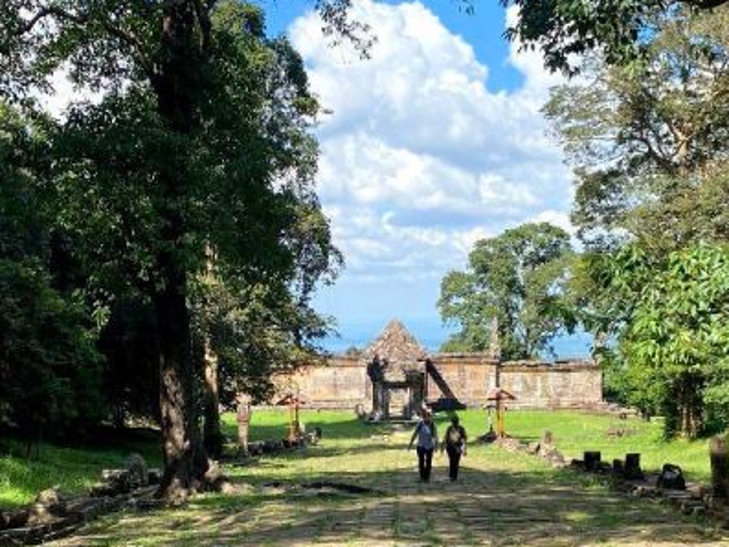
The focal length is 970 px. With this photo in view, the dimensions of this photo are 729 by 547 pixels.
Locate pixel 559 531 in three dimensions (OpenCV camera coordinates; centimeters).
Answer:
(232, 308, 1123)

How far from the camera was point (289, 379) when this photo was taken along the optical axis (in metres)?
42.6

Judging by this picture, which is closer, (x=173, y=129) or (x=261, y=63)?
(x=173, y=129)

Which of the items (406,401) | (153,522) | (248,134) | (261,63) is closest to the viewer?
(153,522)

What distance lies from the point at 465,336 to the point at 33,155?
5510cm

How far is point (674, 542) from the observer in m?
10.2

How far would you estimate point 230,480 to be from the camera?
18.2 meters

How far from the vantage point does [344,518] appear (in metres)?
12.8

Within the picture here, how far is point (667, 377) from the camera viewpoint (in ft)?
83.3

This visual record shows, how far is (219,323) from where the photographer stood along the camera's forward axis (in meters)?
24.7

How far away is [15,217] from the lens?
567 inches

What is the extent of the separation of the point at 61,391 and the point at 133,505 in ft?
21.2

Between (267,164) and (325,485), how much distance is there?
19.9 feet

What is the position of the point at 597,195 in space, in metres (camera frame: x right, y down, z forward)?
(7.11, -2.32, 29.56)

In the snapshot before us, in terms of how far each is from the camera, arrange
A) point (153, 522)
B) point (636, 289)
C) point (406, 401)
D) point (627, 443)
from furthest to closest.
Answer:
point (406, 401)
point (627, 443)
point (153, 522)
point (636, 289)

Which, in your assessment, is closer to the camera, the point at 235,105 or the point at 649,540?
the point at 649,540

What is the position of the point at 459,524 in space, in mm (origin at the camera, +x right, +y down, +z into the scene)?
(1220, 3209, 12070)

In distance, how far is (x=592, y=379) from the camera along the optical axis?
157ft

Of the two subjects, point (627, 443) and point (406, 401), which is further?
point (406, 401)

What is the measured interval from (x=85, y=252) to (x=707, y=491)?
9.26 metres

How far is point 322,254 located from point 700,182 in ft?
41.1

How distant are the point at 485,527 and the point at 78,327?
39.6 ft

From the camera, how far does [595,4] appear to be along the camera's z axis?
33.3ft
